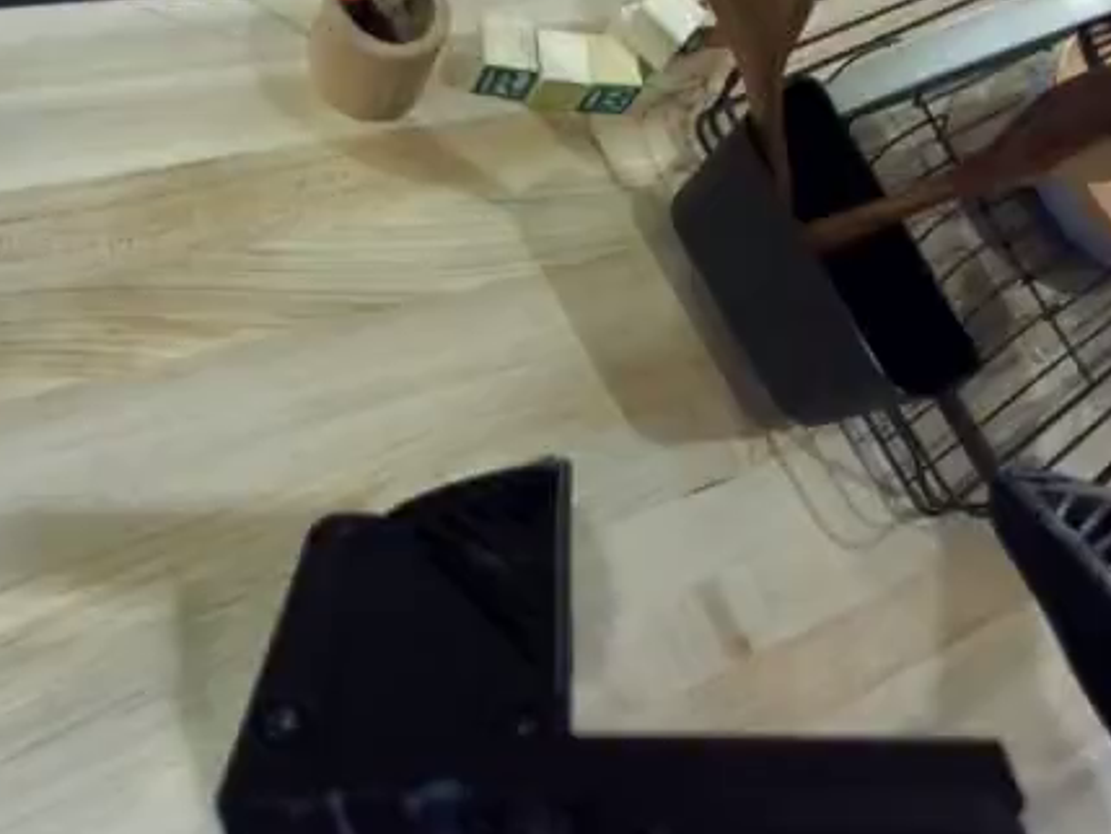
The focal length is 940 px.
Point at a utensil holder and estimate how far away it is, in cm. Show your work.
Location: (369, 71)
Edge pixels: (316, 18), (434, 65)
Size in the image = √((434 - 316)² + (65 - 18)²) = 127 px
Actual size ≈ 5.7 cm
Depth = focal length × actual size / size in the image = 940 × 5.7 / 127 = 42.2 cm
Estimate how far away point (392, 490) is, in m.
0.45
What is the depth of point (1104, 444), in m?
0.63
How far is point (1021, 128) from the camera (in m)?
0.37
